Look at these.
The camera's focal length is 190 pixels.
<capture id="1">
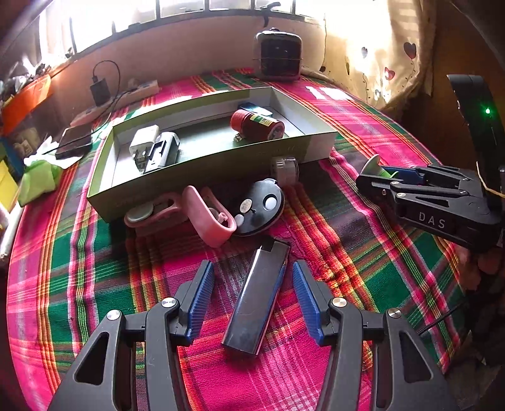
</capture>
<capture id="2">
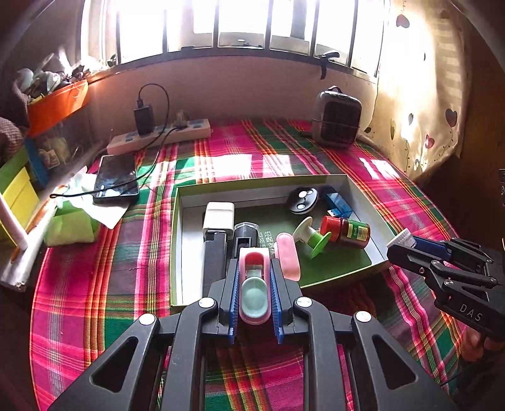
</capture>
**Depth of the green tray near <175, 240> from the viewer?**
0.178 metres

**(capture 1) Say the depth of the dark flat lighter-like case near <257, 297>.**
0.107 metres

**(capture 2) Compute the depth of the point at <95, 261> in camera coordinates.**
0.175 metres

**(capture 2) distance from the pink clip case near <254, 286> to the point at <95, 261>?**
0.207 metres

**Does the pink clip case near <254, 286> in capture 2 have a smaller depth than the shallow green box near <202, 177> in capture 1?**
yep

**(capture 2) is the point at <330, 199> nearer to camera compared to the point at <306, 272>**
nope

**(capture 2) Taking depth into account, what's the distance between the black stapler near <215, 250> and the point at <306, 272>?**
0.096 metres

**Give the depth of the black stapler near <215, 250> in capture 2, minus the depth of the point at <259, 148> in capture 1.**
0.025 metres

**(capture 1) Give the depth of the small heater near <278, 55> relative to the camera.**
0.336 metres

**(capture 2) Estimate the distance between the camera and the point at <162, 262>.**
0.187 metres

